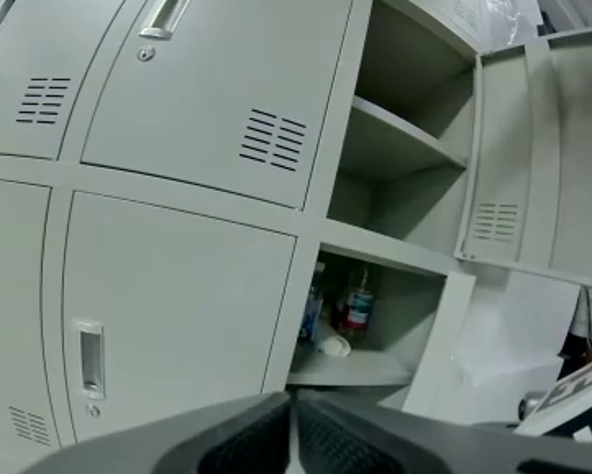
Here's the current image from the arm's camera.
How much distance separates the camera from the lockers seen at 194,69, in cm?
25.4 cm

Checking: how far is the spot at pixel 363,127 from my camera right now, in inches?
16.9 in

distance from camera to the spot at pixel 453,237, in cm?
44.4 cm

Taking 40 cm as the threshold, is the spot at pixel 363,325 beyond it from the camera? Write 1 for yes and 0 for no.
1

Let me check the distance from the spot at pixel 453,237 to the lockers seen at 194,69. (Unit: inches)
19.7 in

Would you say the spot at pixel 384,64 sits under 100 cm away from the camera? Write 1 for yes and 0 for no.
1

